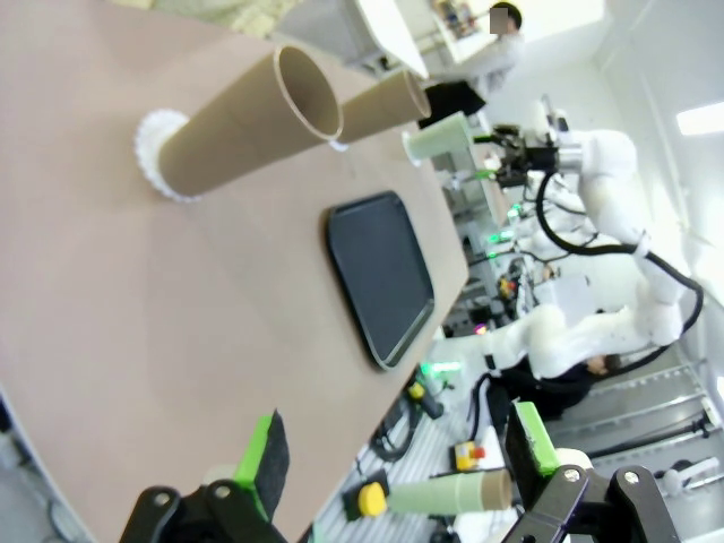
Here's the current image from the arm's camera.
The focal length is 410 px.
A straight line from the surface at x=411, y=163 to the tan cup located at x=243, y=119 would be 2.6 ft long.
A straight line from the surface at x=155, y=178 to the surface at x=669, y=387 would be 15.7 ft long.
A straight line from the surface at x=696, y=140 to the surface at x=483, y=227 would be 7.5 ft long.
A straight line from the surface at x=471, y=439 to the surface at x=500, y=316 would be 5.1 ft long.
